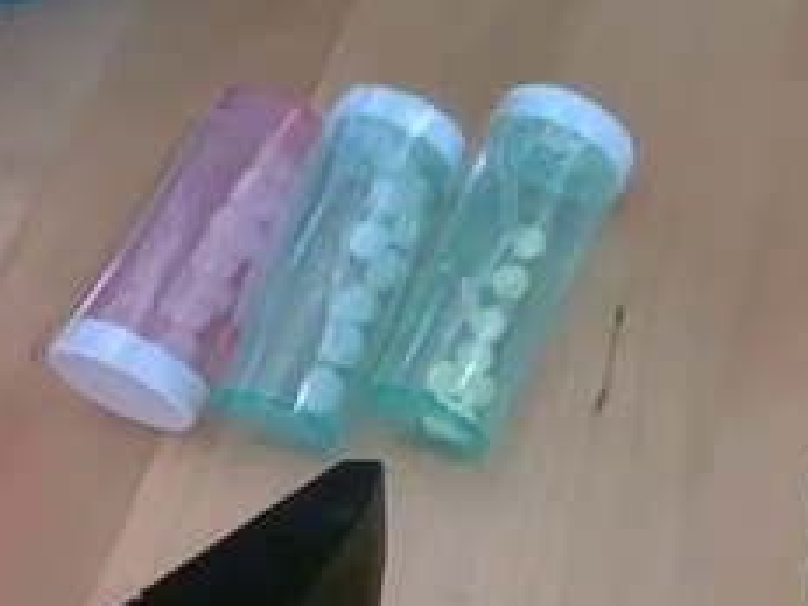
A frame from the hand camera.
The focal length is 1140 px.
Horizontally in the camera view, the space between the teal-tinted bottle seen at (x=547, y=176) and the pale round cap seen at (x=113, y=366) lies on which side of the pale round cap seen at (x=113, y=366), right or left?
A) right
B) left
A)
If the image were flipped left-to-right, on which side of the teal-tinted bottle seen at (x=547, y=176) would the pale round cap seen at (x=113, y=366) be, left or right?
A) right
B) left
A)
